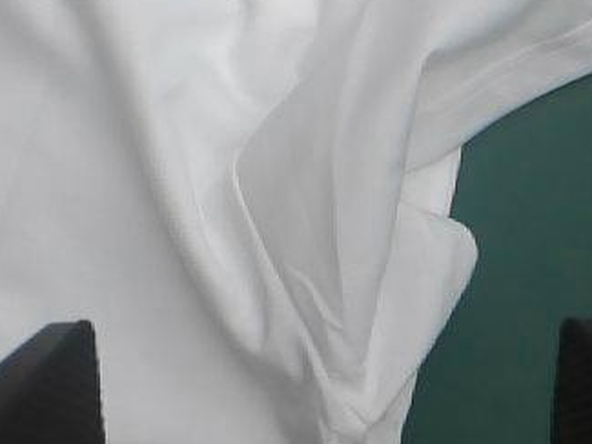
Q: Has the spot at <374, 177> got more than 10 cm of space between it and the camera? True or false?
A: True
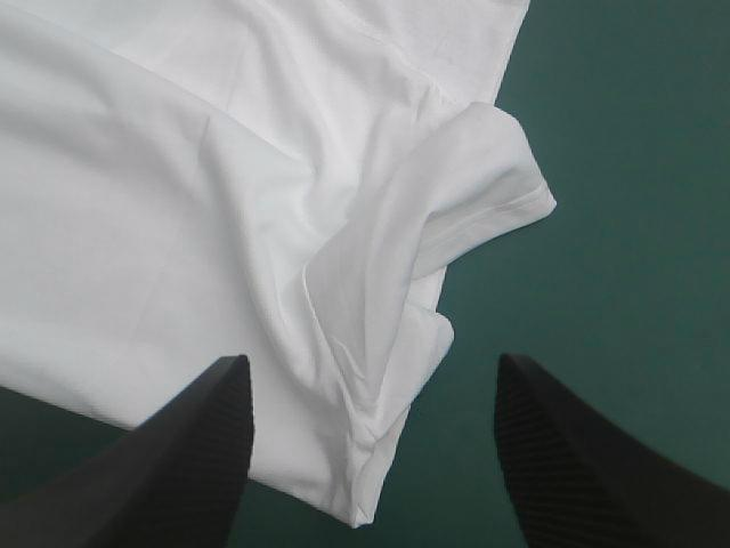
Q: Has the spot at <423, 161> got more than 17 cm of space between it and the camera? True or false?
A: True
